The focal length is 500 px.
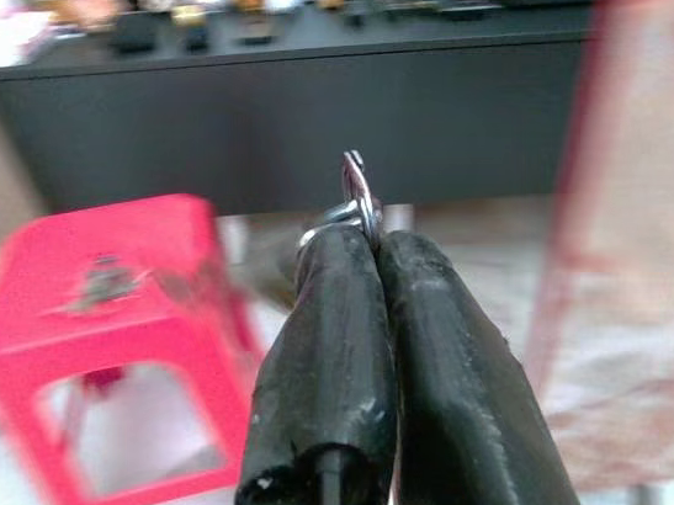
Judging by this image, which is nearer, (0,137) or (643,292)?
(643,292)

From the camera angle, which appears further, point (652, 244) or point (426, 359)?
point (652, 244)

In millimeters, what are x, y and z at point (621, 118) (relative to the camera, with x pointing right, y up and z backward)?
(159, 75, -274)

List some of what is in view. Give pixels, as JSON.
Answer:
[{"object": "silver metal key ring", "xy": [361, 197]}]

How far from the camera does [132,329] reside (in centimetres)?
53.3

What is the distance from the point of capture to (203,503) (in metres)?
0.84

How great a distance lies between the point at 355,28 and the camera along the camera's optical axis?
895mm

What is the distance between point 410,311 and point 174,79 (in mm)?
911

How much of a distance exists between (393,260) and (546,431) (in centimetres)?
3.3

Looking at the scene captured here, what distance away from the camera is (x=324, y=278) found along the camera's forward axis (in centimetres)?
7.1

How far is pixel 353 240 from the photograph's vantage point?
3.26 inches

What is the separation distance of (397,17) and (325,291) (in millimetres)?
979

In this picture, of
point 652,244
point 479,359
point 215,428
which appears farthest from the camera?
point 215,428

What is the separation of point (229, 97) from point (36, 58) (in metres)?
0.35

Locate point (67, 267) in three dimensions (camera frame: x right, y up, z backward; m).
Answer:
(-0.340, -0.020, -0.633)

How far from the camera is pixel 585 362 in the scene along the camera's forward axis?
377 mm

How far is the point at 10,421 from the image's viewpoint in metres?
0.58

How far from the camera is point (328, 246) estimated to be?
8.1 centimetres
